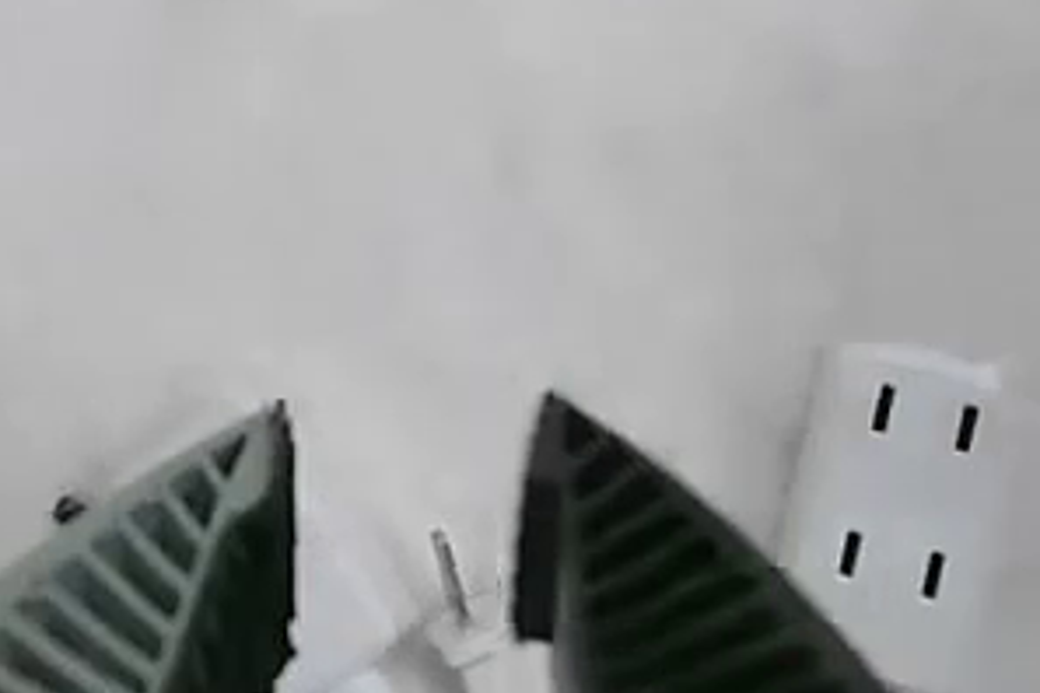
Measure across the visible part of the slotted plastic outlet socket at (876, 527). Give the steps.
True size ≈ 3.1 cm
Edge pixels: (784, 502), (997, 560)
Apparent size = sqrt((997 - 784)^2 + (560 - 502)^2) = 221 px
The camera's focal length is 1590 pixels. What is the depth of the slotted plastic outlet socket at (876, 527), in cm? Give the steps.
Distance = focal length * true size / apparent size = 1590 * 3.1 / 221 = 22.3 cm
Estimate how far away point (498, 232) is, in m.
0.238
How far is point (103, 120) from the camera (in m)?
0.249
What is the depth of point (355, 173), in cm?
24.1
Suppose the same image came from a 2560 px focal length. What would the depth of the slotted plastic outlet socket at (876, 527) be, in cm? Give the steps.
Distance = focal length * true size / apparent size = 2560 * 3.1 / 221 = 35.9 cm
